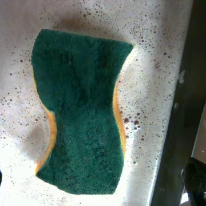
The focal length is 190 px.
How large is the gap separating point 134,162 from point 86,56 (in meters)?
0.102

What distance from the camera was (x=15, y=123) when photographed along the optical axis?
153 millimetres

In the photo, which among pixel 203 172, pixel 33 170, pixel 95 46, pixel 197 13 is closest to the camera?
pixel 203 172

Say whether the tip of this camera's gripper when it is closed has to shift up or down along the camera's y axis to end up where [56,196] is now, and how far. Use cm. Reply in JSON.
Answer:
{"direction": "down", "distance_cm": 5.2}

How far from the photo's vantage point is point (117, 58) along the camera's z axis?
0.122 meters

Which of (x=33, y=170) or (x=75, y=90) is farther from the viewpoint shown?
(x=33, y=170)

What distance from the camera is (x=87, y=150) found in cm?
13.1

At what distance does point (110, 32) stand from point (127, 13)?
19mm

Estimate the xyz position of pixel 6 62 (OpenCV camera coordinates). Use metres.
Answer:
(-0.076, -0.033, 0.143)

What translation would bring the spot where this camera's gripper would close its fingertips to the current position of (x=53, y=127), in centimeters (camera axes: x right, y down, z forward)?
(-2.9, -1.7, 3.2)

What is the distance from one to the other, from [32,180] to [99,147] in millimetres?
79

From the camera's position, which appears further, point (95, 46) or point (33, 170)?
point (33, 170)

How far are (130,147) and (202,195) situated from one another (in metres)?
0.080

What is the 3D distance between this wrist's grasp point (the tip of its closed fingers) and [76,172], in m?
0.043

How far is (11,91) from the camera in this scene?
0.485 feet

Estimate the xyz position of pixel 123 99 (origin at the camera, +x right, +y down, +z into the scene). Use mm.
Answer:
(17, -3, 153)

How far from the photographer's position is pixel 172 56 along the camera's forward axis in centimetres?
14.9

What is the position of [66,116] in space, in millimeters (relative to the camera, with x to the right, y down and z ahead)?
(-25, 9, 125)

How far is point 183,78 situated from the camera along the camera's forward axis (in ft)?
0.483

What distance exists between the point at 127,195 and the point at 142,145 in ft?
0.167

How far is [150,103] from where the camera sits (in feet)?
0.510

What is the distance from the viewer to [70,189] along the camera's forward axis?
135mm

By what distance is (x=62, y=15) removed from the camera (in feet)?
0.457

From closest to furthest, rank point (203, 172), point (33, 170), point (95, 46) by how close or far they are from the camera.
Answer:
point (203, 172)
point (95, 46)
point (33, 170)

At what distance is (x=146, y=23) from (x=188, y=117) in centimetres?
7.7

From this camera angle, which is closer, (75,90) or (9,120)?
(75,90)

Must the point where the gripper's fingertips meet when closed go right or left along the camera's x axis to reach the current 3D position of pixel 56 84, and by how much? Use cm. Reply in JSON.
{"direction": "left", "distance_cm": 2.4}
